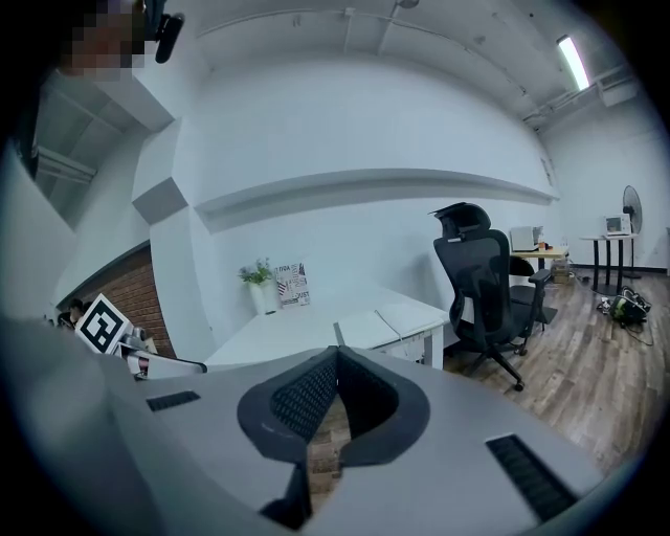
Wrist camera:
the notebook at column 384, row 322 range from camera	19.0 inches
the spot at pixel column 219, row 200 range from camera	30.8 inches
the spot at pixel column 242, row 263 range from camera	36.4 inches
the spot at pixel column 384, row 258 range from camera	40.6 inches
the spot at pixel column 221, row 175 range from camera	29.3 inches
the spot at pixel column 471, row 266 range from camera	28.3 inches
